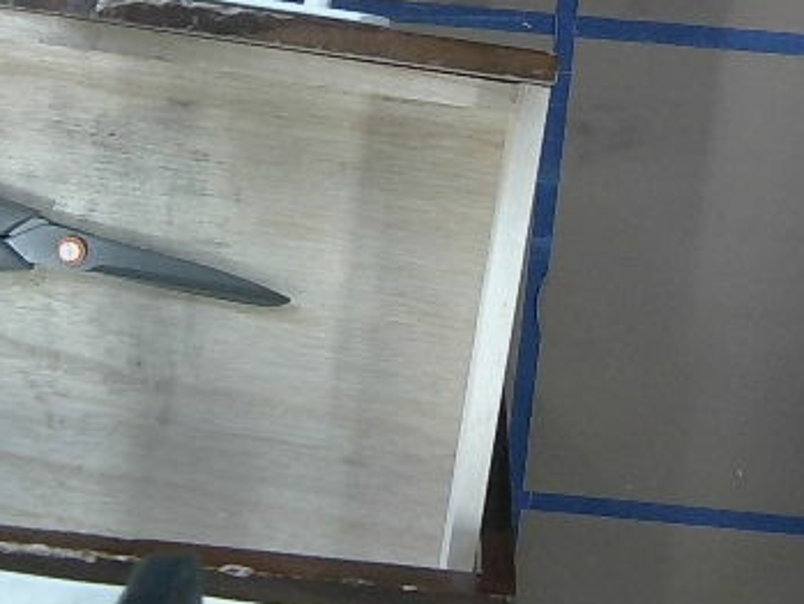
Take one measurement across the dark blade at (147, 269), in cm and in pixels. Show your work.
Physical size ≈ 9.9 cm
Edge pixels: (11, 235), (283, 303)
Size in the image = sqrt((283 - 11)^2 + (303 - 235)^2) = 280 px
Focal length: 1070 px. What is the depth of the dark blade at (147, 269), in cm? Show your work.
Distance from the camera = focal length * physical size / size in the image = 1070 * 9.9 / 280 = 37.8 cm
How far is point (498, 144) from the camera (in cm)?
38.2
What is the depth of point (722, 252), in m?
0.509
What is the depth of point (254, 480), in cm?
40.1
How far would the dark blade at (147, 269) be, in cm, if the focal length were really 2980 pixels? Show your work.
Distance from the camera = focal length * physical size / size in the image = 2980 * 9.9 / 280 = 105.4 cm
